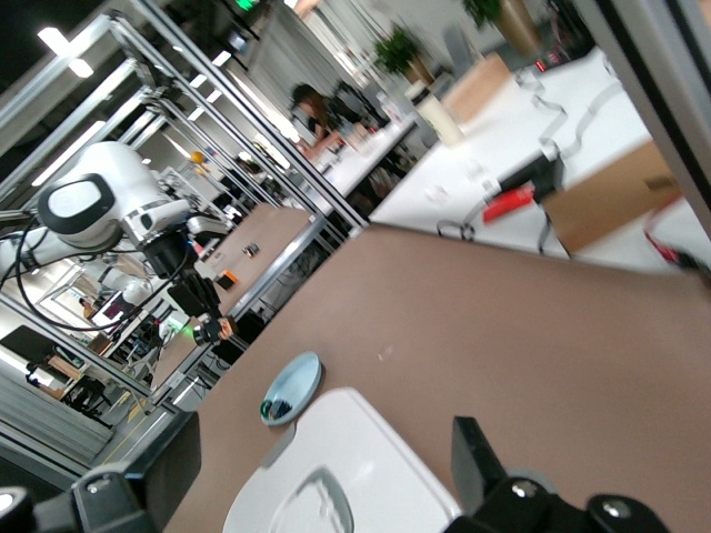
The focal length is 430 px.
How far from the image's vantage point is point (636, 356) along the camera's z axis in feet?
1.54

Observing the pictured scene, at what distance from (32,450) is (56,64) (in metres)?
1.37

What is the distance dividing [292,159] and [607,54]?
1.14 metres

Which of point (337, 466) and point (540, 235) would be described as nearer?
point (337, 466)

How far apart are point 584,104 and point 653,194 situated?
469mm

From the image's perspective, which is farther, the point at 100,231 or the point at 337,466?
the point at 100,231

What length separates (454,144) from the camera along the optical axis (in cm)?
140.4

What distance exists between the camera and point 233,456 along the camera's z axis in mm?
968

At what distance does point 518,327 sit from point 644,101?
37.9 cm

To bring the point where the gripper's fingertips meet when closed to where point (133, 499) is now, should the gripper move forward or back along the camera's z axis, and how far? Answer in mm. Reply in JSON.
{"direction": "back", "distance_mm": 58}

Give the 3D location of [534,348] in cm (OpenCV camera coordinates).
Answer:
(23.9, 10.8, 58.1)

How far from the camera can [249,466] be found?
89.0 centimetres

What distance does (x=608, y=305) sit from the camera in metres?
0.54

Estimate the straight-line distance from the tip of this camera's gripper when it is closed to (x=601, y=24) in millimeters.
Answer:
321

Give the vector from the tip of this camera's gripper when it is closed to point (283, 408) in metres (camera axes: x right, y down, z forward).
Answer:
(-0.152, 0.247, 0.776)

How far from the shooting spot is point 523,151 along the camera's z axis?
40.06 inches

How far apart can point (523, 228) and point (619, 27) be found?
53.3 cm

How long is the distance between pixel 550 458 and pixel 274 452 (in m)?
0.42

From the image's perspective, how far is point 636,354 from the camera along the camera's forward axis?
1.548 feet

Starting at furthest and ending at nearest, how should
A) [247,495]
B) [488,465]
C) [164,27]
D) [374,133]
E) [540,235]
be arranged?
[374,133]
[164,27]
[540,235]
[247,495]
[488,465]

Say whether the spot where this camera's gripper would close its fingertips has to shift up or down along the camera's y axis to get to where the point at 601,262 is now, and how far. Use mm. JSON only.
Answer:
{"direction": "up", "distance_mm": 68}

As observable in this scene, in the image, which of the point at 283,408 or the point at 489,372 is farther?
the point at 283,408

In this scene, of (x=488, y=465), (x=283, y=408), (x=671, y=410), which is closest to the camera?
(x=488, y=465)

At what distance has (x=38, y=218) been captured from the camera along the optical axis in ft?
2.23

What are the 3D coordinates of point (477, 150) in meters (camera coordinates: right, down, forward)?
(0.341, -0.338, 1.231)

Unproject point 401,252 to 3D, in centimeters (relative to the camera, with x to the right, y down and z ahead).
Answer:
(11.1, -4.0, 110.8)

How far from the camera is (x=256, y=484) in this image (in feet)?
2.17
